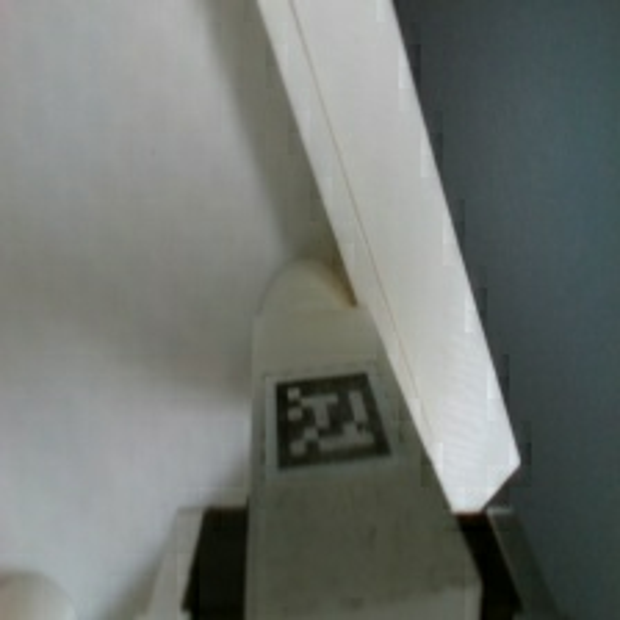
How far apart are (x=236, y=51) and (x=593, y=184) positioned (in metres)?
0.119

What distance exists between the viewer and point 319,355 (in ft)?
0.305

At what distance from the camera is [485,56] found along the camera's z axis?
13.5 centimetres

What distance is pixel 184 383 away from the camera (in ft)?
0.464

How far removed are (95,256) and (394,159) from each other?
0.090m

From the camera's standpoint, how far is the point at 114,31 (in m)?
0.122

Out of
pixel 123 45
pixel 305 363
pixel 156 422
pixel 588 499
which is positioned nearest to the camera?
pixel 305 363

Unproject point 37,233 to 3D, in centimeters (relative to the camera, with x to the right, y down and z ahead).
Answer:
(-8.2, -1.2, 13.0)

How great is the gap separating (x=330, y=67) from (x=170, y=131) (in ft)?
0.170

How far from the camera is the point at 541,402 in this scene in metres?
0.159

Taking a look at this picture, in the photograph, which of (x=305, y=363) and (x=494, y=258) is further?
(x=494, y=258)

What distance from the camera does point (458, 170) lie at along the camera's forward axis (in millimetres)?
141

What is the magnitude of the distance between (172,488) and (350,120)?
0.092 m

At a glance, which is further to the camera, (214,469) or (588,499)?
(588,499)

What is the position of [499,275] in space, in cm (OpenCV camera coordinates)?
(6.3, -0.6, 14.9)

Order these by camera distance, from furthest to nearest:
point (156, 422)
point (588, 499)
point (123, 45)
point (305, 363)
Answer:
point (588, 499)
point (156, 422)
point (123, 45)
point (305, 363)

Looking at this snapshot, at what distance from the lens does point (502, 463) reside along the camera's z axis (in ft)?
0.420

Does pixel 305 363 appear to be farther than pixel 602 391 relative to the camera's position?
No

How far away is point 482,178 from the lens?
0.142 metres

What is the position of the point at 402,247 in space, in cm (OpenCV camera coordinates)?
(2.3, -0.8, 11.3)

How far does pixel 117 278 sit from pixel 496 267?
0.402 ft

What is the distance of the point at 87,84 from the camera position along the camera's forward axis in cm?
12.3
